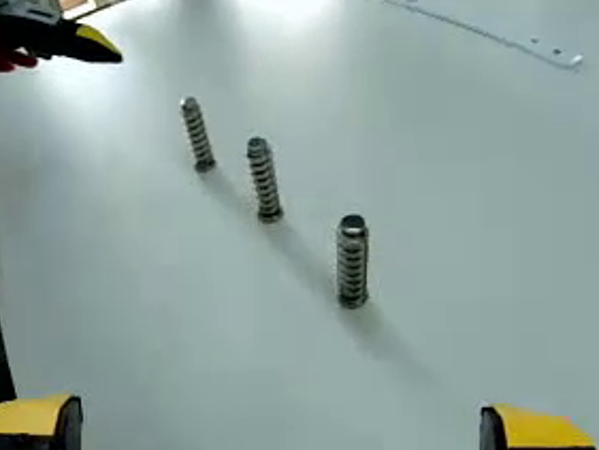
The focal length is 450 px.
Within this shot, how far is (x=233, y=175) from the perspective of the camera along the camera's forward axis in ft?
1.098

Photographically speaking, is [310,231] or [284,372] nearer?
[284,372]

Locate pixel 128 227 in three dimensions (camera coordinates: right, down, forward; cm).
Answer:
(-12.0, 0.3, 30.5)

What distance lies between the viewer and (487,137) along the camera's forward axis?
34.2 cm

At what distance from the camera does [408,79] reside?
16.47 inches

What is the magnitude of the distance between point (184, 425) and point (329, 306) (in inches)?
3.95

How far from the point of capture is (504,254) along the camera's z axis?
0.849 ft

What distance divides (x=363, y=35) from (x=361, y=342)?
1.317 ft

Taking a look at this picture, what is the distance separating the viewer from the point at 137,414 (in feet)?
0.677

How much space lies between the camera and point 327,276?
0.861 ft

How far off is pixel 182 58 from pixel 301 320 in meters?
0.391

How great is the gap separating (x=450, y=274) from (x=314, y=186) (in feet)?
0.381

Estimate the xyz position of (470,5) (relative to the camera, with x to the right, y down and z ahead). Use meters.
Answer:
(0.252, -0.311, 0.566)

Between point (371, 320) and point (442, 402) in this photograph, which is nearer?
point (442, 402)

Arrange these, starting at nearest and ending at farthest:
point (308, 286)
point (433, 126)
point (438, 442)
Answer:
point (438, 442)
point (308, 286)
point (433, 126)

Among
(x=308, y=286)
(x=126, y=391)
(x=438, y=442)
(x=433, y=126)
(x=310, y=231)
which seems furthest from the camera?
(x=433, y=126)

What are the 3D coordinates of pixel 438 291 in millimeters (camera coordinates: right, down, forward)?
(78, 38, 246)

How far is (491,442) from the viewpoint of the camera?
0.129 m

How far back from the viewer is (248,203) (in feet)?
1.024

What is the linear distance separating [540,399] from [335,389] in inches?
4.12

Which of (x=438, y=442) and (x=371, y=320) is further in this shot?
(x=371, y=320)

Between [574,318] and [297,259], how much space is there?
170 mm

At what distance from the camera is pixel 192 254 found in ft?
0.927
